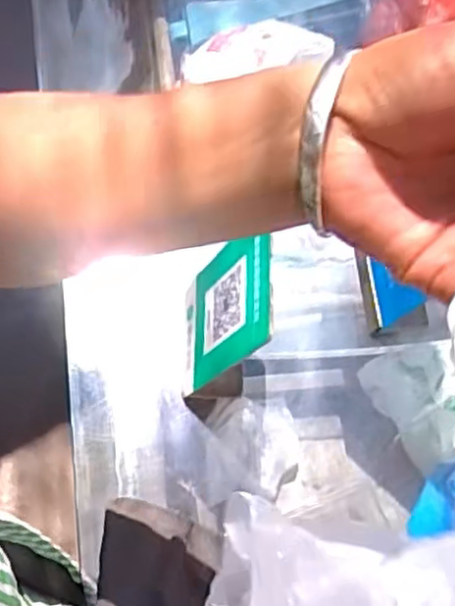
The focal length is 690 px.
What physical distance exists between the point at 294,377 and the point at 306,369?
0.017 m

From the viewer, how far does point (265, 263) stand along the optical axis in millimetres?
532

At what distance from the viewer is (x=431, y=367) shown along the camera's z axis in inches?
27.43

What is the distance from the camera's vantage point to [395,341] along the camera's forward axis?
71.0 cm

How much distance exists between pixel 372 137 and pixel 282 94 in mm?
40

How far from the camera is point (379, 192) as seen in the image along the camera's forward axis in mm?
253

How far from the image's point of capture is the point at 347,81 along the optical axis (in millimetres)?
252

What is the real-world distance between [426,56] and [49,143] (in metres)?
0.154

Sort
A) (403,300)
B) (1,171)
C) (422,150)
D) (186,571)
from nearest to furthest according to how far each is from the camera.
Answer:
(422,150) → (1,171) → (186,571) → (403,300)

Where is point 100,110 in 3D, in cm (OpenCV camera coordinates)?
(-5.3, -7.7, 29.9)

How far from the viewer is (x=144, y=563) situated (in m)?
0.561

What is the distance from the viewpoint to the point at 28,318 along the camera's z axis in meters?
1.316

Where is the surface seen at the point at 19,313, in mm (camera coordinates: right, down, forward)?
(-400, 23, 1304)

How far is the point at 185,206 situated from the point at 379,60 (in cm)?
8.7

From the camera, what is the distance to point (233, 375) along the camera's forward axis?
0.635 metres

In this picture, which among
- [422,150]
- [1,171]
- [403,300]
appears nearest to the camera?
[422,150]

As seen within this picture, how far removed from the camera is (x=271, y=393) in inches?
30.30

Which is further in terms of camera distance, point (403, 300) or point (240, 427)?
point (240, 427)

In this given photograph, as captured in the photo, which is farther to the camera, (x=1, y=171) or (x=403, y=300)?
(x=403, y=300)

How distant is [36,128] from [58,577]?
0.303 meters

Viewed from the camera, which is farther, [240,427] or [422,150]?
[240,427]

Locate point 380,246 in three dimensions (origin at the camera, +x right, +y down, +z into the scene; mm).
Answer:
(53, -18, 256)
